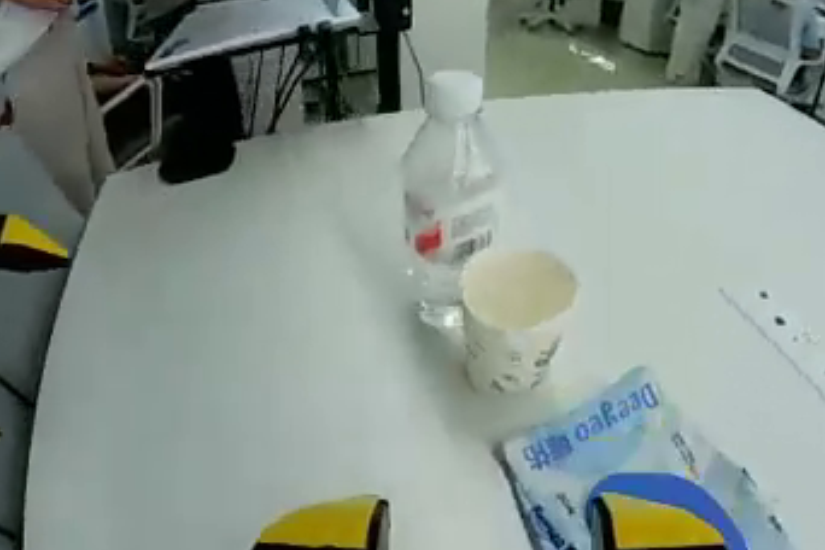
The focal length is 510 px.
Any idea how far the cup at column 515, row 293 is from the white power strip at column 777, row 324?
about 10.1 inches

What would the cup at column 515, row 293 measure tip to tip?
about 3.2 inches

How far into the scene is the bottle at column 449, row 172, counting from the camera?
about 11.3 inches

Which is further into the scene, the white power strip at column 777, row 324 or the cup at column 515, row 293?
the white power strip

